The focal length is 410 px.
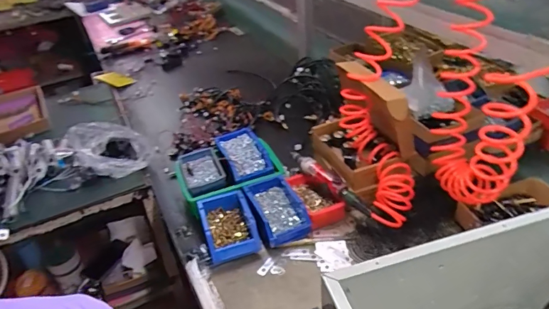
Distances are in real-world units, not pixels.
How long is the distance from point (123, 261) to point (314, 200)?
0.693 m

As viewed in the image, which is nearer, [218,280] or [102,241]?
[218,280]

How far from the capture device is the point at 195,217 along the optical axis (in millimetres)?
1016

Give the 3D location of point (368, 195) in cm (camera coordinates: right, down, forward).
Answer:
(21.9, 9.6, 96.4)

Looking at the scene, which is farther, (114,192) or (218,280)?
(114,192)

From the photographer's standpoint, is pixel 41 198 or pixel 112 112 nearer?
pixel 41 198

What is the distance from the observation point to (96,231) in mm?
1473

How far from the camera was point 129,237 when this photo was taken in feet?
4.471

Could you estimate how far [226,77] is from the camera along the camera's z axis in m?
1.651

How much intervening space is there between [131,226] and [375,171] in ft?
2.786

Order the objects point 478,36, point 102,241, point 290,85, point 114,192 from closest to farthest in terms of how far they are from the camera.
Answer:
point 478,36, point 114,192, point 290,85, point 102,241

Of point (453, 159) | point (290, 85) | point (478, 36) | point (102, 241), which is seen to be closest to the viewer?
point (478, 36)

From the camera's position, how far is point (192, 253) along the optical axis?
2.929ft

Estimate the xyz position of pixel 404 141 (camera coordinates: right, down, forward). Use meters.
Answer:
(0.294, -0.030, 0.936)

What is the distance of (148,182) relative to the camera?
1.103m

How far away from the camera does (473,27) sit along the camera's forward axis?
2.514 feet

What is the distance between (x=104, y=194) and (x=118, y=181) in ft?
0.171

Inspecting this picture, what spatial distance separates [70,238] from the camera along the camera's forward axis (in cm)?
145.9

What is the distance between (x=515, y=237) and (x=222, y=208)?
1.911ft

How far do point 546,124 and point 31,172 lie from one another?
1.383m

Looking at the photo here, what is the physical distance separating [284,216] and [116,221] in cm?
72.3

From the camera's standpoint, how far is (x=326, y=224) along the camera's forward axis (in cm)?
93.5

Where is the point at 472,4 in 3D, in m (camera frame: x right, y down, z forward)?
(0.374, -0.283, 0.780)
